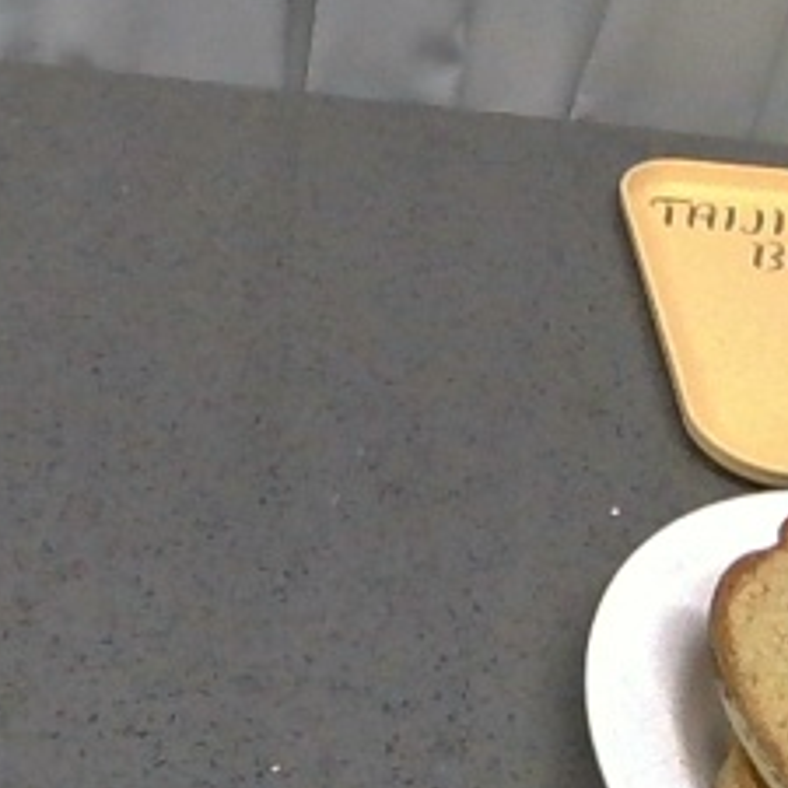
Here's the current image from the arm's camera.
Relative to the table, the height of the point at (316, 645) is 0.0 cm.
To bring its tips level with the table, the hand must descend 26.9 cm.
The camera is 34.0 cm above the table.
